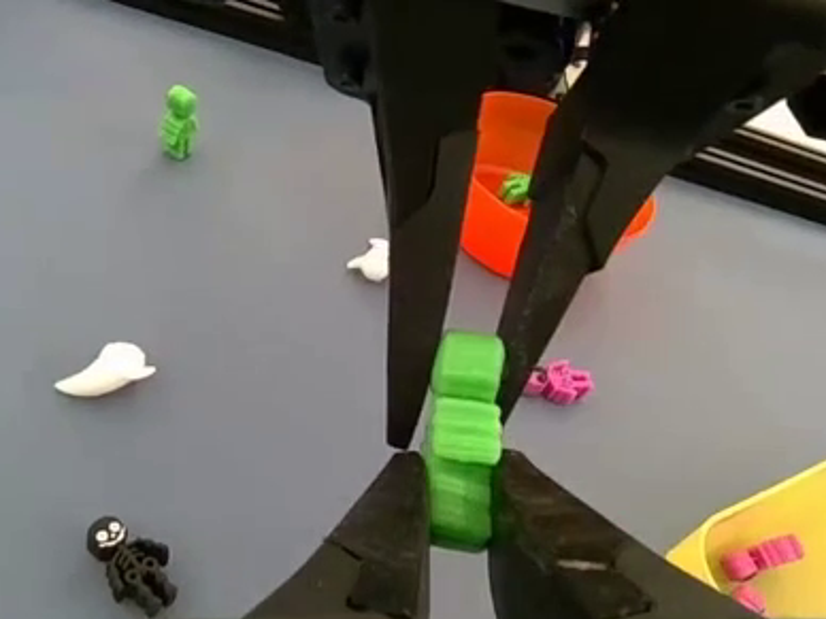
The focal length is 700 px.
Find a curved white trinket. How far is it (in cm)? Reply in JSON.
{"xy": [120, 369], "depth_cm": 25.4}
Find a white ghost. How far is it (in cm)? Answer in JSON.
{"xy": [371, 264], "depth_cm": 32.8}
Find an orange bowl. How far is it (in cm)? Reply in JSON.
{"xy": [511, 118], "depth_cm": 39.7}
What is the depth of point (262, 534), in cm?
24.4
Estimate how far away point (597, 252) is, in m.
0.114
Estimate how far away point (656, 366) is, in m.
0.357
